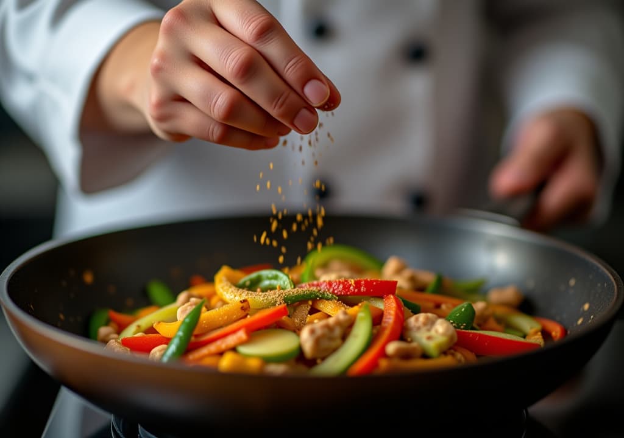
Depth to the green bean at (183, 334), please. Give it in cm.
44.8 cm from the camera.
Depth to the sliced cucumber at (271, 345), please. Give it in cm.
44.1 cm from the camera.
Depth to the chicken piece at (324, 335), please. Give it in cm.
43.7 cm from the camera.
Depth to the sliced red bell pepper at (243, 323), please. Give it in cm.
45.5 cm from the camera.
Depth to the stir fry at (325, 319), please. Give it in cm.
48.3 cm from the camera.
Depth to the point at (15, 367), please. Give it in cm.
59.2 cm from the camera.
